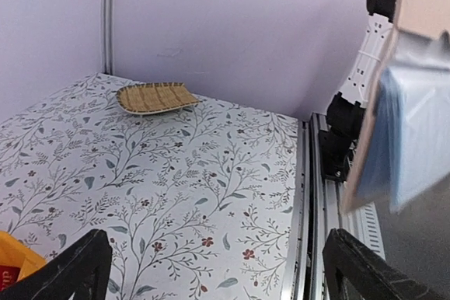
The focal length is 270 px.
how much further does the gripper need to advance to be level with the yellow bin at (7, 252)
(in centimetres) approximately 6.8 cm
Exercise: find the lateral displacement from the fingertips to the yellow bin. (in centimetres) left by 26.6 cm
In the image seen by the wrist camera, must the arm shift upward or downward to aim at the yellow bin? down
